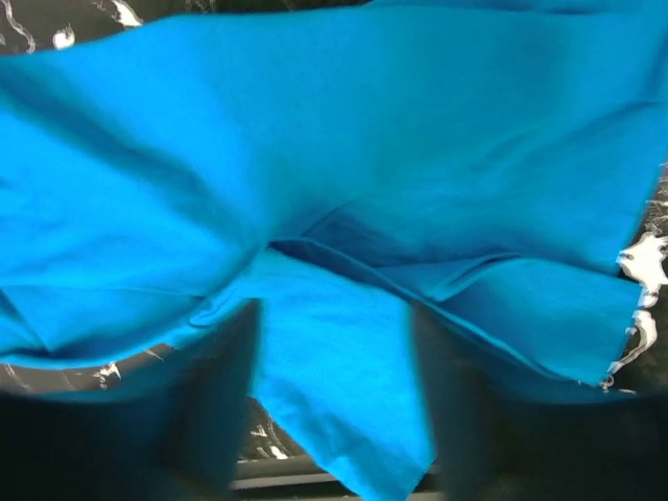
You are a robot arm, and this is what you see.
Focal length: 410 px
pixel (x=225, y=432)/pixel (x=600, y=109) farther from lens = Pixel (x=600, y=109)
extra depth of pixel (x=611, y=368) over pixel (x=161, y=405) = 13.9 cm
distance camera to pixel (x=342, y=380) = 23.2 cm
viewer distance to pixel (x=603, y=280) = 17.8 cm
